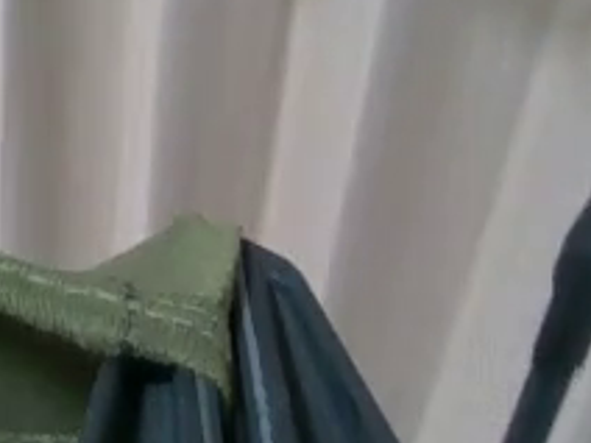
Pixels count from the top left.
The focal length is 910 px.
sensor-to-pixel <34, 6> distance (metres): 0.753
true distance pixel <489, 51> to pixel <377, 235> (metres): 0.176
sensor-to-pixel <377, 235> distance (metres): 0.771
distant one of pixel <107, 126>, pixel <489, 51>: pixel <107, 126>
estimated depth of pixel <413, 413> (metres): 0.808
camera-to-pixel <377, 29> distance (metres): 0.722
